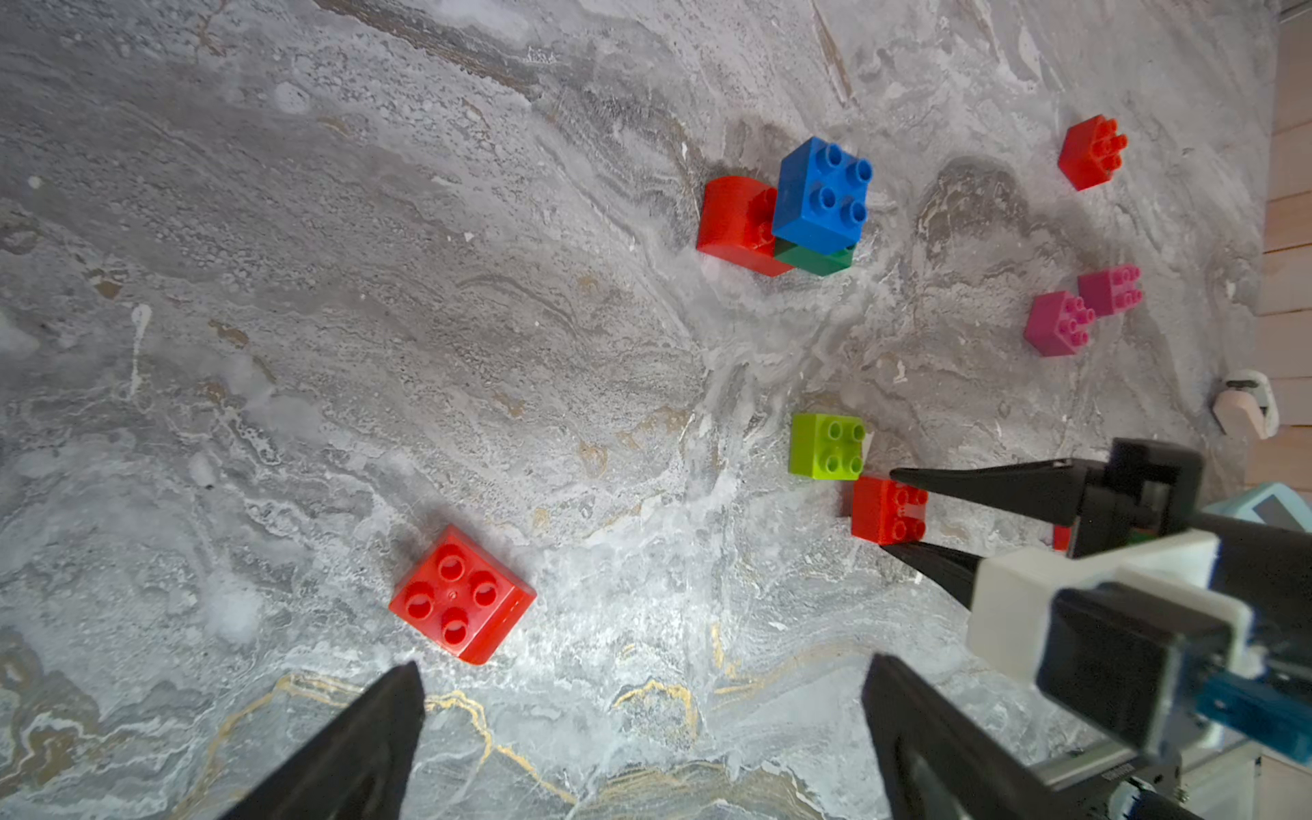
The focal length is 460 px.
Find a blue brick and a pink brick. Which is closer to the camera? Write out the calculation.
Blue brick: at (822, 214), depth ≈ 18.1 cm
Pink brick: at (1059, 322), depth ≈ 30.8 cm
Depths: 18.1 < 30.8
Closer: blue brick
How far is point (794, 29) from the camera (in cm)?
24.4
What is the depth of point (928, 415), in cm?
28.9
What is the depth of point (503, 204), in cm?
19.1
